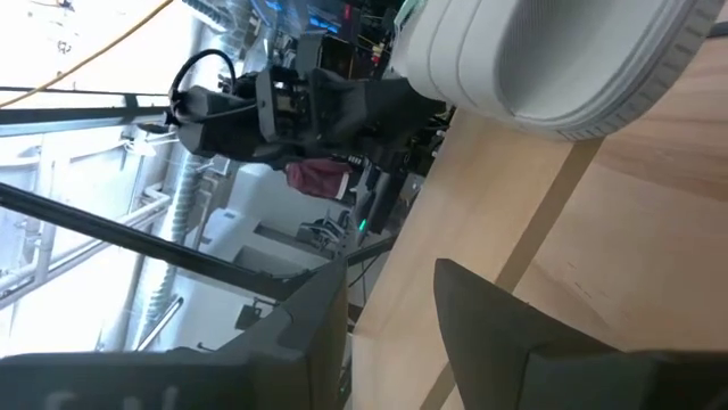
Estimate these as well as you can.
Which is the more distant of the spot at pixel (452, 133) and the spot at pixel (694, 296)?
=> The spot at pixel (452, 133)
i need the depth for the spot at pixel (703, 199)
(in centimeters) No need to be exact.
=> Around 25 centimeters
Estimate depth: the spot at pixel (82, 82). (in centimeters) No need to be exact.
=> Around 263 centimeters
